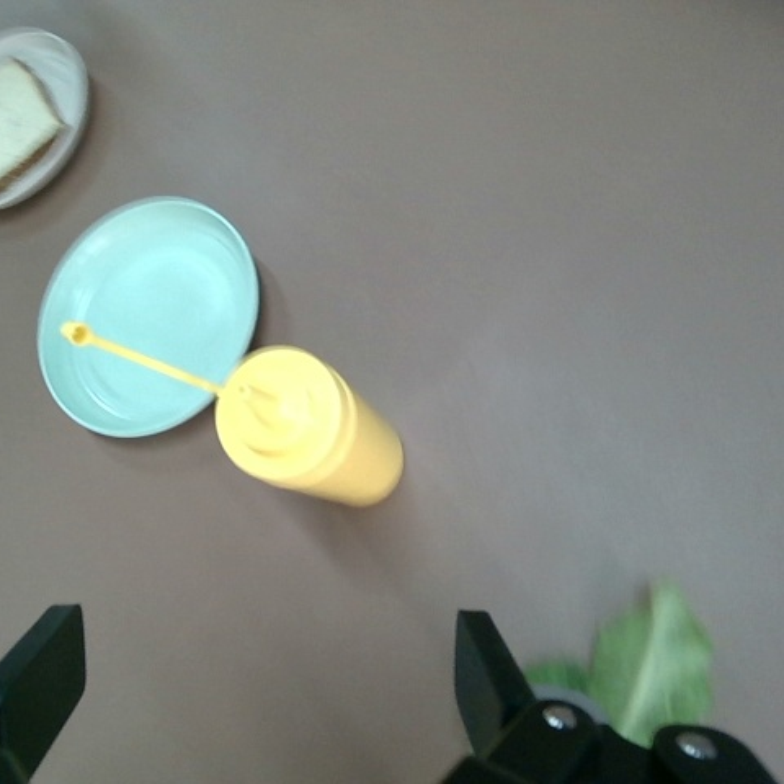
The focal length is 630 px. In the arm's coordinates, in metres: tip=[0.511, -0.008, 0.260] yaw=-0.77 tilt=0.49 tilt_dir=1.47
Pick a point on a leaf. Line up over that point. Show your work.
Leaf: at (652, 654)
Going straight down, the gripper lands at: (429, 586)
Error right in the picture ≈ 0.124 m
Error up in the picture ≈ -0.036 m
Picture right, in the arm's axes = (cos(yaw), sin(yaw)) = (cos(-0.77), sin(-0.77)) = (0.718, -0.696)
Picture up, in the arm's axes = (-sin(yaw), cos(yaw)) = (0.696, 0.718)
Move = error right * picture right + error up * picture up = 0.124 * (0.718, -0.696) + (-0.036) * (0.696, 0.718) = (0.064, -0.112) m
Goal = tip + move = (0.511, -0.008) + (0.064, -0.112) = (0.575, -0.120) m
Distance to move = sqrt(0.064^2 + (-0.112)^2) = 0.129 m
Lined up before the move (within 0.02 m)? 0.129 >= 0.02, so no
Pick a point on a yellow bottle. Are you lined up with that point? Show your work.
Yellow bottle: at (293, 425)
Going straight down, the gripper lands at: (429, 586)
Error right in the picture ≈ -0.029 m
Error up in the picture ≈ 0.073 m
Picture right, in the arm's axes = (cos(yaw), sin(yaw)) = (cos(-0.77), sin(-0.77)) = (0.718, -0.696)
Picture up, in the arm's axes = (-sin(yaw), cos(yaw)) = (0.696, 0.718)
Move = error right * picture right + error up * picture up = -0.029 * (0.718, -0.696) + 0.073 * (0.696, 0.718) = (0.030, 0.073) m
Goal = tip + move = (0.511, -0.008) + (0.030, 0.073) = (0.541, 0.065) m
Distance to move = sqrt(0.030^2 + 0.073^2) = 0.079 m
Lined up (within 0.02 m)? 0.079 >= 0.02, so no
